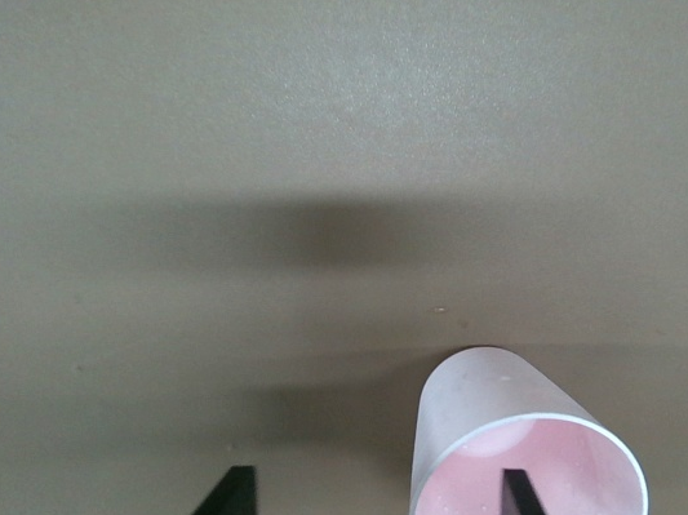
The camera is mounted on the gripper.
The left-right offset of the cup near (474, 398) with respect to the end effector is 1.2 in right.
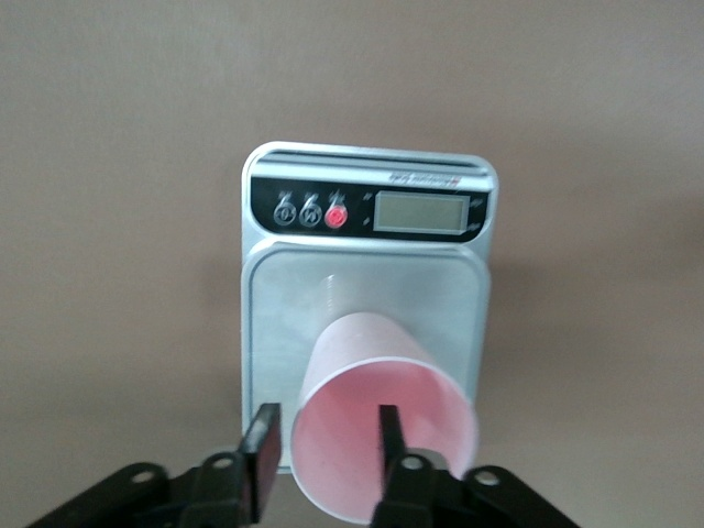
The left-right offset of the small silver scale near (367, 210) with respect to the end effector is 0.7 in right.
